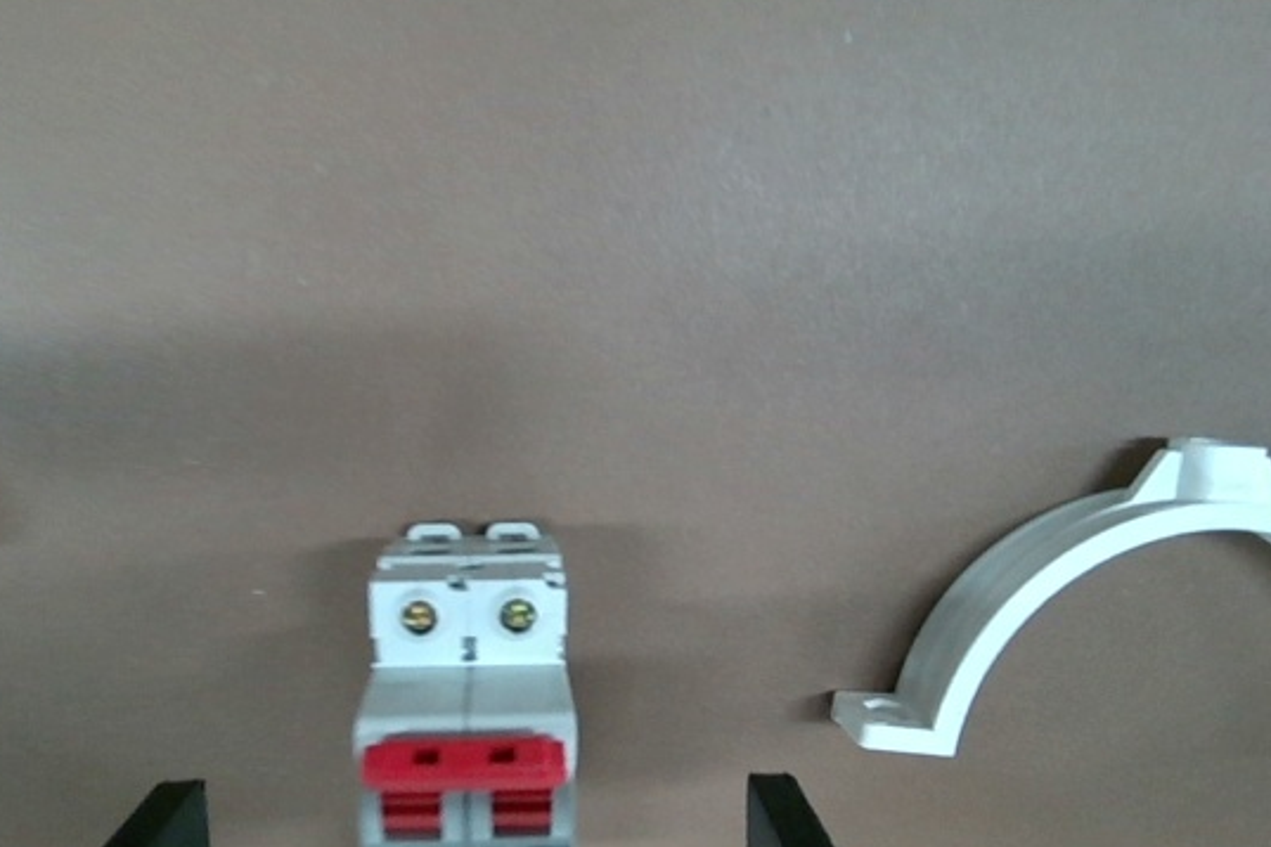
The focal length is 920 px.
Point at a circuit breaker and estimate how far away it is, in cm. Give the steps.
Position in the image: (465, 774)
Edges: (353, 742), (576, 742)
Size in pixels = 576 - 353 = 223 px
True size ~ 3.5 cm
Depth = focal length * true size / size in pixels = 920 * 3.5 / 223 = 14.4 cm
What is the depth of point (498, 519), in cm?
20.5
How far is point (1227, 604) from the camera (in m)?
0.215
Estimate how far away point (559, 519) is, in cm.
20.6
